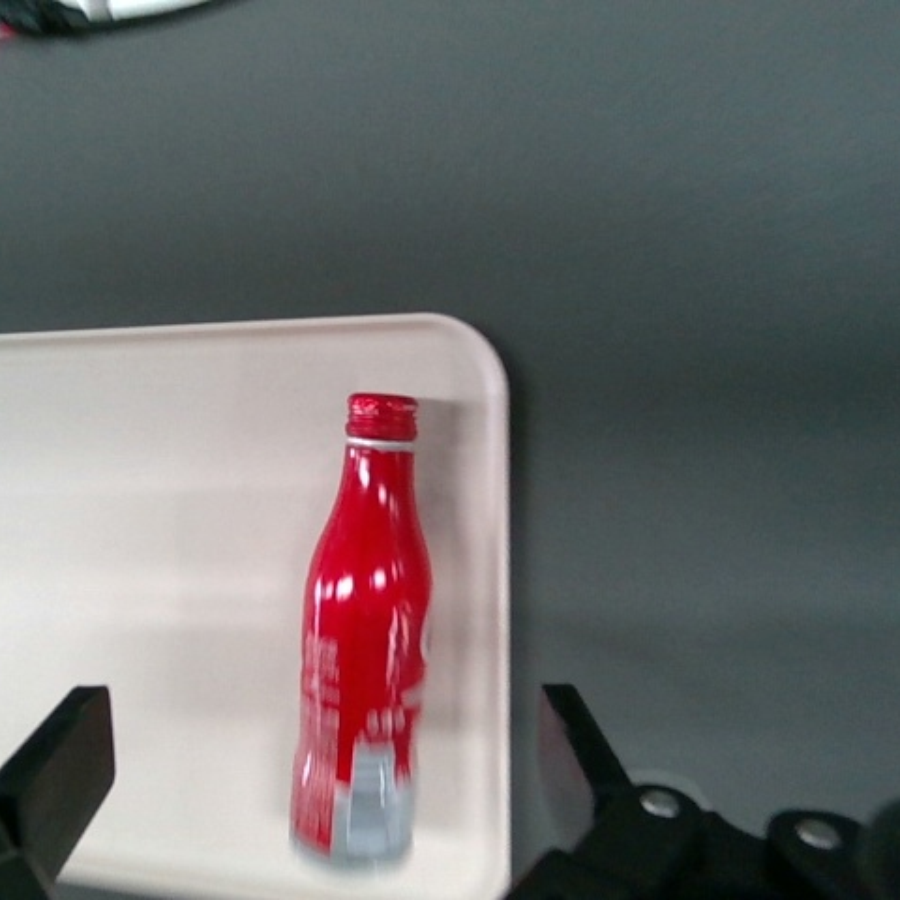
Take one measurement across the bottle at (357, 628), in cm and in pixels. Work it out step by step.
True size ≈ 5.0 cm
Opposite edges: (302, 625), (426, 633)
Size in pixels = √((426 − 302)² + (633 − 625)²) = 124 px
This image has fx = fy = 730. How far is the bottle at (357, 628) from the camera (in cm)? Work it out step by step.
Distance = focal length × true size / size in pixels = 730 × 5.0 / 124 = 29.4 cm
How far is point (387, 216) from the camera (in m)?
0.325
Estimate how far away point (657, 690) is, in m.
0.306
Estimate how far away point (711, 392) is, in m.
0.298
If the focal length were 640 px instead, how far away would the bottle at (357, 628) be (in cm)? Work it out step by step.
Distance = focal length × true size / size in pixels = 640 × 5.0 / 124 = 25.8 cm
